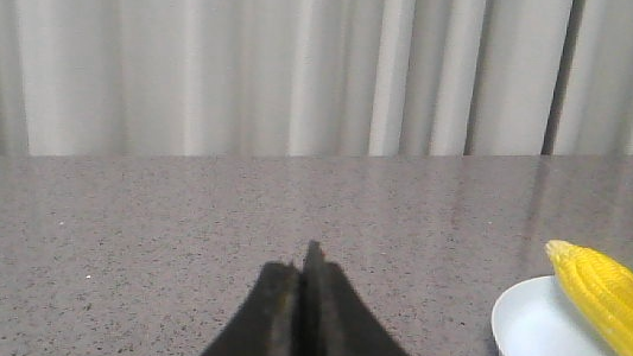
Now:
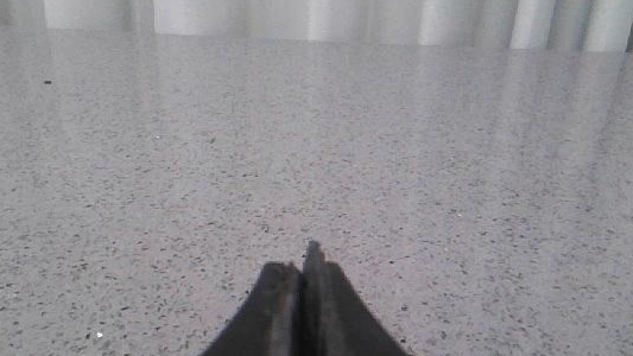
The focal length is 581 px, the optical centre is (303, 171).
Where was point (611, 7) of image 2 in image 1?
[447, 118]
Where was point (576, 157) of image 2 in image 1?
[412, 293]
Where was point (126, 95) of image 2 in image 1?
[1, 250]
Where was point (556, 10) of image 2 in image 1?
[403, 121]
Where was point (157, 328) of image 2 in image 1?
out of view
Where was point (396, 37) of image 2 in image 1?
[267, 148]
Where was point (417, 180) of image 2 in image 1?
hidden
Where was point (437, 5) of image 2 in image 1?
[302, 121]
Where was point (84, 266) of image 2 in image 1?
out of view
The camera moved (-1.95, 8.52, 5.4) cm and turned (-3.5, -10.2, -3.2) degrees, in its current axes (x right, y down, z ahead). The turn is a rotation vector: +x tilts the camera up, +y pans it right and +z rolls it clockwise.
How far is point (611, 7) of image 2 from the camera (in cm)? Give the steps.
Match in image 1: (447, 118)
Lens distortion: small
With the camera's turn undone = (447, 118) rotated by (3.5, 10.2, 3.2) degrees = (569, 89)
Disparity in y = 89 - 7 = 82 px
Pixels from centre = 89 - 171 = -82 px
Depth = (focal length · move down - pixels from centre · move ahead) / disparity = (581 · 8.52 - (-82) · 5.4) / 82 = (4950.12 - (-442.8)) / 82 = 5392.92 / 82 = 65.8 cm
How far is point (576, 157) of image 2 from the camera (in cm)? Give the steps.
Match in image 1: (412, 293)
Lens distortion: small
With the camera's turn undone = (412, 293) rotated by (3.5, 10.2, 3.2) degrees = (516, 270)
Disparity in y = 270 - 157 = 113 px
Pixels from centre = 270 - 171 = 99 px
Depth = (focal length · move down - pixels from centre · move ahead) / disparity = (581 · 8.52 - 99 · 5.4) / 113 = (4950.12 - 534.6) / 113 = 4415.52 / 113 = 39.1 cm
